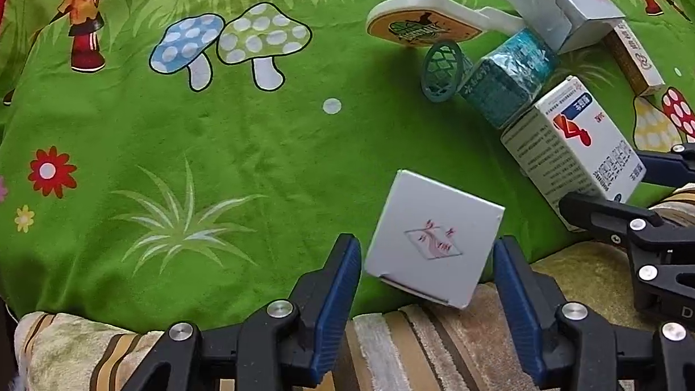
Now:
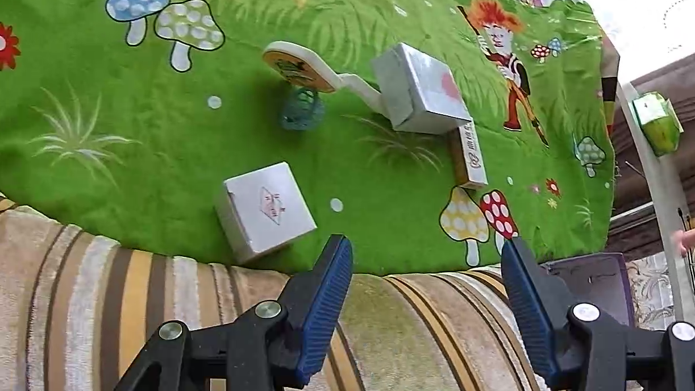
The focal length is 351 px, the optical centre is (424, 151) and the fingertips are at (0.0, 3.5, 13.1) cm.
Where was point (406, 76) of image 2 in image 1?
out of view
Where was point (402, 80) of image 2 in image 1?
out of view
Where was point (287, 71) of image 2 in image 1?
[407, 35]
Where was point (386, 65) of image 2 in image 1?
out of view
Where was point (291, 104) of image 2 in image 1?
[428, 70]
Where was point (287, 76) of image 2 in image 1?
[408, 40]
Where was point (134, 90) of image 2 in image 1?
[228, 137]
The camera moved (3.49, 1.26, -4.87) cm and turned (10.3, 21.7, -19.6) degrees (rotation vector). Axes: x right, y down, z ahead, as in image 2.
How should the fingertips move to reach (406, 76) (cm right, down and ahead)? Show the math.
Same point in image 1: out of view, so can't triangulate
Estimated depth ≈ 27.2 cm
Right of the camera = (x - centre x) · depth / focal length = (406 - 424) · 27.2 / 351 = -1.4 cm
Down from the camera = (y - centre y) · depth / focal length = (76 - 151) · 27.2 / 351 = -5.8 cm
From the fingertips = (right, down, depth) - fingertips = (-1.4, -5.8, 27.2) - (0.0, 3.5, 13.1) = (-1.4, -9.3, 14.1) cm
Between the fingers? no
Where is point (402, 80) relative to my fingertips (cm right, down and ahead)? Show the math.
Same point in image 1: out of view, so can't triangulate
Estimated depth ≈ 27.3 cm
Right of the camera = (x - centre x) · depth / focal length = (402 - 424) · 27.3 / 351 = -1.7 cm
Down from the camera = (y - centre y) · depth / focal length = (80 - 151) · 27.3 / 351 = -5.5 cm
From the fingertips = (right, down, depth) - fingertips = (-1.7, -5.5, 27.3) - (0.0, 3.5, 13.1) = (-1.7, -9.0, 14.2) cm
Between the fingers? no
